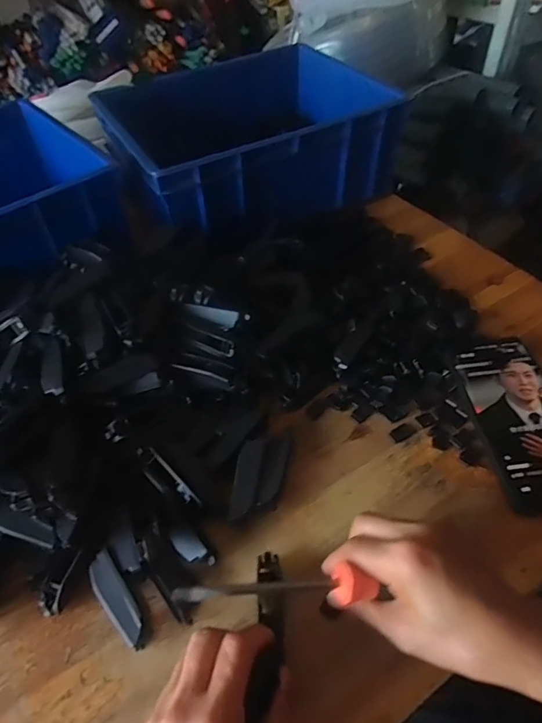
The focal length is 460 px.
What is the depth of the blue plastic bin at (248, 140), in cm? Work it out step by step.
Opposite edges: (128, 170), (406, 104)
Real size: about 38.6 cm
Apparent size = sqrt((406 - 128)^2 + (170 - 104)^2) = 286 px
Depth = focal length * real size / apparent size = 460 * 38.6 / 286 = 62.1 cm
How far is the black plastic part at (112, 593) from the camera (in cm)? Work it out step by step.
Opposite edges: (92, 561), (141, 645)
Real size: about 6.7 cm
Apparent size = sqrt((141 - 92)^2 + (645 - 561)^2) = 97 px
Depth = focal length * real size / apparent size = 460 * 6.7 / 97 = 31.8 cm
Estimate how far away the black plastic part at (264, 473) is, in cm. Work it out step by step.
Opposite edges: (263, 436), (246, 520)
Real size: about 6.9 cm
Apparent size = sqrt((263 - 246)^2 + (520 - 436)^2) = 86 px
Depth = focal length * real size / apparent size = 460 * 6.9 / 86 = 36.9 cm
